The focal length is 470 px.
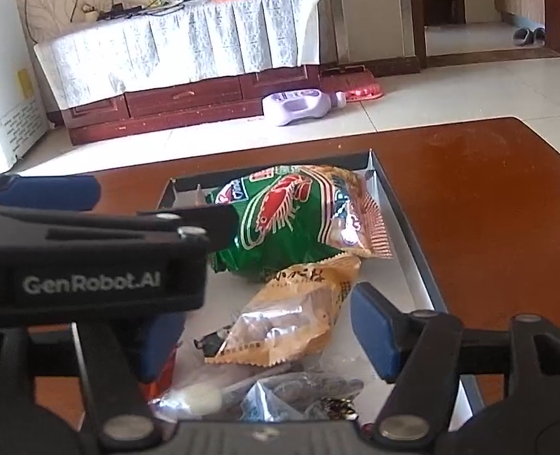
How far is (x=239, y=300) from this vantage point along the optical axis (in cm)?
29.5

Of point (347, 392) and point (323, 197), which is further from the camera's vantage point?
point (323, 197)

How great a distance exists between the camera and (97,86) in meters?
1.831

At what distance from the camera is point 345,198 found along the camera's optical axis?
11.47 inches

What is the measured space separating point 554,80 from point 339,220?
2.155 metres

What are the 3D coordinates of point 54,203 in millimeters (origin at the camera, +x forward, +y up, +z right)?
(207, 9, -108)

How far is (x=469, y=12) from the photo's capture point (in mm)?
3177

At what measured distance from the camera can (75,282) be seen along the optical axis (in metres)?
0.113

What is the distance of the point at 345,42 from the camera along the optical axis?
7.012 ft

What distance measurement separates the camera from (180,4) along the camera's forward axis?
1.744 meters

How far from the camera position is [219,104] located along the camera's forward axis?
1909 mm

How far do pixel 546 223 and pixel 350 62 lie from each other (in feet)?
6.631

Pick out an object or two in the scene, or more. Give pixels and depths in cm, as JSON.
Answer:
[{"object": "tray", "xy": [405, 225], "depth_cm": 29.4}, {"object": "green bag", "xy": [278, 218], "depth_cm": 28.7}, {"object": "tan packet", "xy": [292, 314], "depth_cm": 23.4}]

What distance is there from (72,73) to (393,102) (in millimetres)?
1364

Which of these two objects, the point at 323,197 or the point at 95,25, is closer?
the point at 323,197

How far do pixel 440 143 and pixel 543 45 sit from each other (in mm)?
2635

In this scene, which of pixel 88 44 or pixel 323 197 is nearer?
pixel 323 197

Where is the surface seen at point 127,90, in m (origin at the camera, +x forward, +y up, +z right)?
(1.854, 0.568, -0.645)
